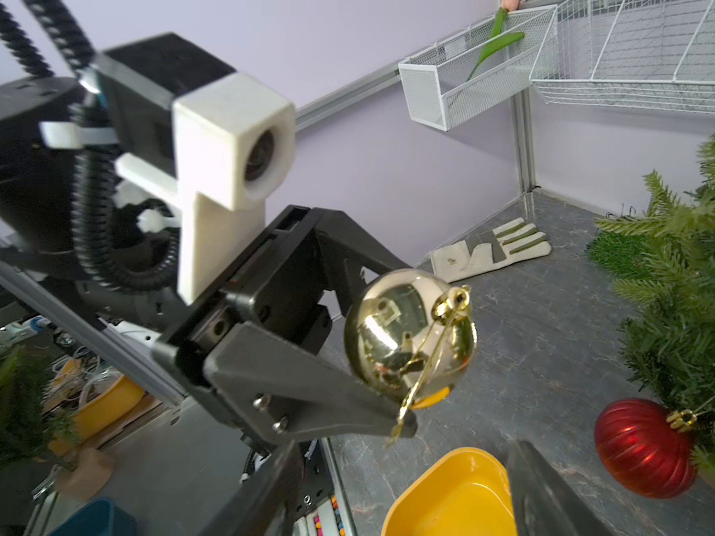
If the red bauble were perfectly sharp in this shot, would any blur on the gold ball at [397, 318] come from it being in front of the focus or behind the focus? Answer: in front of the focus
Which vertical edge of the frame is not the closest one to the red bauble, left or right? Answer: left
Which way, left or right in the image, would the gold ball be shoved if the red bauble were pushed straight into it? Answer: left
Using screen coordinates where y increases downward, is the dy needed to move a cursor from the red bauble to the gold ball positive or negative? Answer: negative
If two balls were rolled at equal speed straight from the camera, one to the gold ball and one to the red bauble, which object would be hit first, the gold ball or the red bauble? Answer: the gold ball
Picture a shutter sliding up over the image from the bottom. Which gets covered first: the gold ball or the red bauble? Answer: the red bauble
